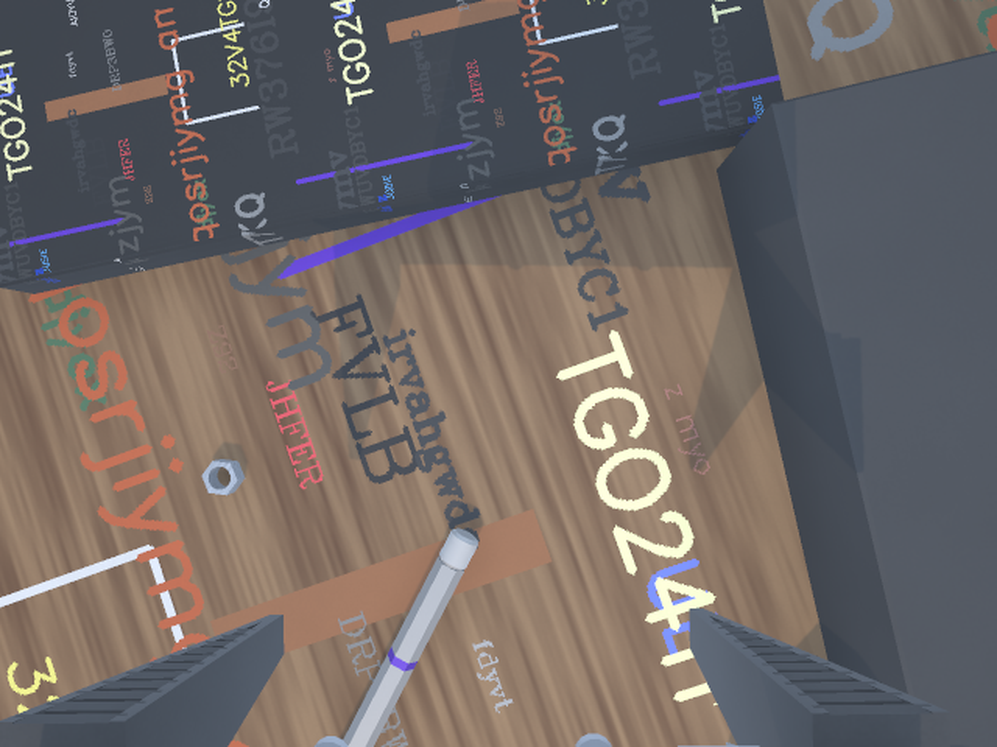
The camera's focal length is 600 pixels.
In which direction and by how much should the end effector translate sideways to align with the pencil? Use a full sentence.
Answer: Measured sideways from the fingers, the position of the pencil is 22 mm left.
to point at the point at (203, 199) how must the gripper move in left right and up down
Use a full sentence.
Answer: Depth aside, aligning with the point at (203, 199) needs a move of 82 mm left and 110 mm up.
wrist cam says up or down from the gripper axis for the pencil? Use a full sentence.
Answer: In the camera picture, the vertical way to aim at the pencil is down.
Using the camera on my hand, how far up or down is the nut from where I point? Use a full sentence.
Answer: Measured in the wrist cam image, the nut's vertical distance from the end effector's aim line is 27 mm up.
In the direction the gripper is pointing, how far off is the pencil? Use a full sentence.
Answer: Projected onto the approach axis, the distance from the fingertips to the pencil comes to 31 mm.
move needed by the fingertips to reach the point at (620, 213), gripper frame
Use a full sentence.
Answer: For the jaws to reach the point at (620, 213), they need to travel 39 mm right, 107 mm up and 40 mm forward.
Find the gripper displacement, left-right and up-down in the camera view, that aligns it with the point at (337, 154). Use a full sentence.
Answer: To point right at the point at (337, 154), I need to shift 43 mm left and 122 mm up.
Does the nut lie on the left-hand or right-hand side of the gripper? Use a full sentence.
Answer: Relative to the end effector, the nut falls on the left.
